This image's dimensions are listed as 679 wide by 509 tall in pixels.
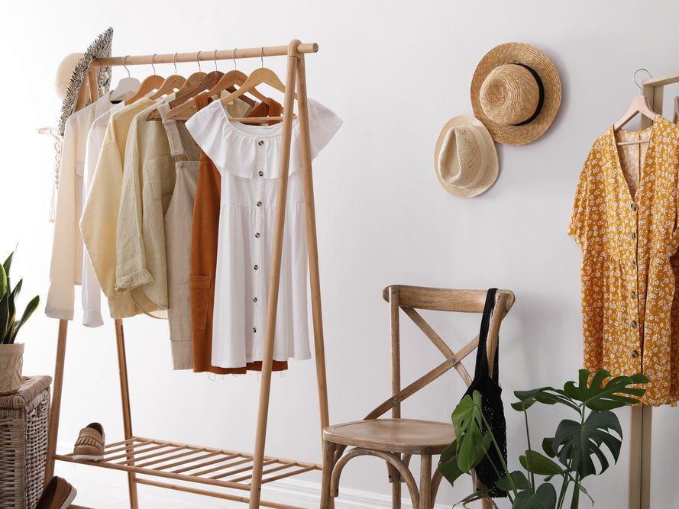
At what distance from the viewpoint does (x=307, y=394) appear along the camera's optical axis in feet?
9.71

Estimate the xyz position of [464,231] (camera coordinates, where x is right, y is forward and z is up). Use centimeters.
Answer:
(45, 261, 8)

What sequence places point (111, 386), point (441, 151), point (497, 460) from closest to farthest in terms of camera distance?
point (497, 460) → point (441, 151) → point (111, 386)

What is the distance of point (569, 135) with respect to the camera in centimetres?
240

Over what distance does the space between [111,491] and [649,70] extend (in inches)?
112

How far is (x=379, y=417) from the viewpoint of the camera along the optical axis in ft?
8.17

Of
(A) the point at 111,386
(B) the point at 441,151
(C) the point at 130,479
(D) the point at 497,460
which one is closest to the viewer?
(D) the point at 497,460

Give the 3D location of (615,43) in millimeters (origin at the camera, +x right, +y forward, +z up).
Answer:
(882, 2323, 677)

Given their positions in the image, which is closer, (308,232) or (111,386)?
(308,232)

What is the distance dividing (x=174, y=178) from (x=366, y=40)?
954 mm

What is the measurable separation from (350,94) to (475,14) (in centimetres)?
56

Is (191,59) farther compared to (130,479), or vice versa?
(130,479)

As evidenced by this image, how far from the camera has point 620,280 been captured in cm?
216

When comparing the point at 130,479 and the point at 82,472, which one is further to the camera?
the point at 82,472

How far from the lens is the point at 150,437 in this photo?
336 centimetres

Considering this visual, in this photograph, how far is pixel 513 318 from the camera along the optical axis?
2507mm

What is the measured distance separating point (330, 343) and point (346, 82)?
1.03 m

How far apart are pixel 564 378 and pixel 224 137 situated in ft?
4.43

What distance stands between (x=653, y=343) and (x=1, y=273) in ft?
6.78

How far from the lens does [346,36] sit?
2.84m

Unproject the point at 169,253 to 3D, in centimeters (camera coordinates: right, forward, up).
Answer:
(-54, 233, 0)

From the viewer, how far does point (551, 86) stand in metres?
2.39

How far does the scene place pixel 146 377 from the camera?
3359 millimetres
